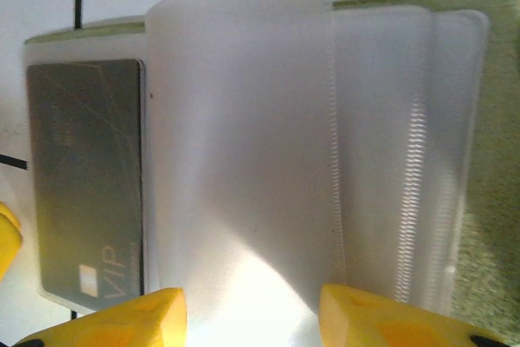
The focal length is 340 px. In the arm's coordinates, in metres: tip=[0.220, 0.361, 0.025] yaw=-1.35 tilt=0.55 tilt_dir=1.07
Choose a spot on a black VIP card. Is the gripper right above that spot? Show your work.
Black VIP card: at (84, 102)
Spot straight below the gripper: (256, 300)
Offset right in the image ~ -0.057 m
Offset up in the image ~ 0.058 m
Image right, in the arm's axes = (cos(yaw), sin(yaw)) = (cos(-1.35), sin(-1.35)) = (0.219, -0.976)
Image up, in the arm's axes = (-sin(yaw), cos(yaw)) = (0.976, 0.219)
Move = offset right * image right + offset up * image up = -0.057 * (0.219, -0.976) + 0.058 * (0.976, 0.219) = (0.044, 0.068) m
Target = tip + move = (0.220, 0.361) + (0.044, 0.068) = (0.264, 0.429) m
Distance to move = sqrt(0.044**2 + 0.068**2) = 0.081 m
Lined up (within 0.02 m)? 0.081 >= 0.02, so no
